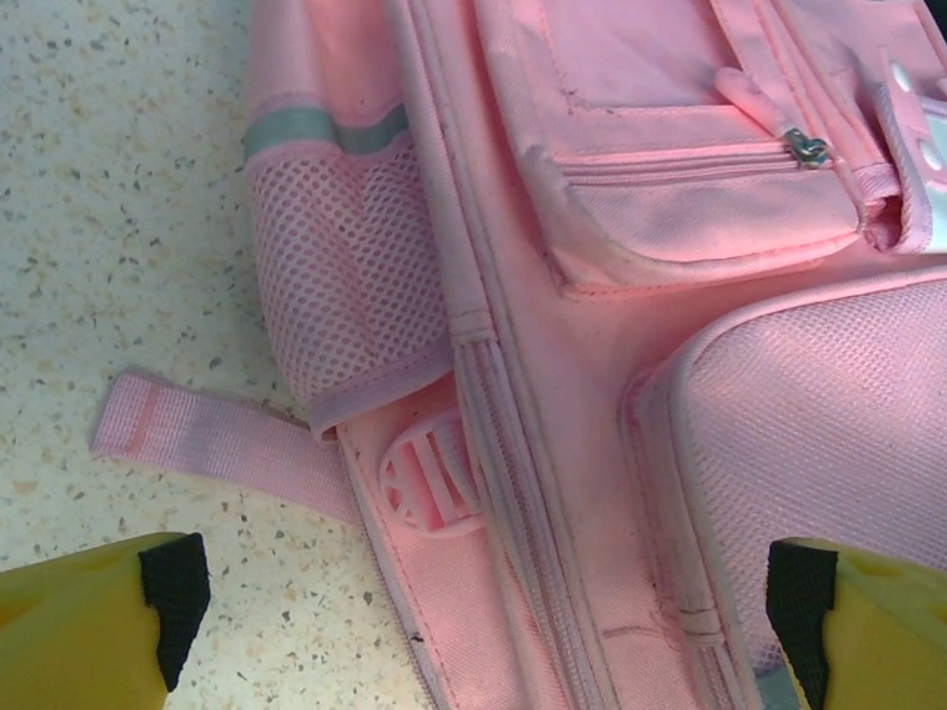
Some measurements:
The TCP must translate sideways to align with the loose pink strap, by 8.5 cm left.
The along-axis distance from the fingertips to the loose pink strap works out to 8.7 cm.
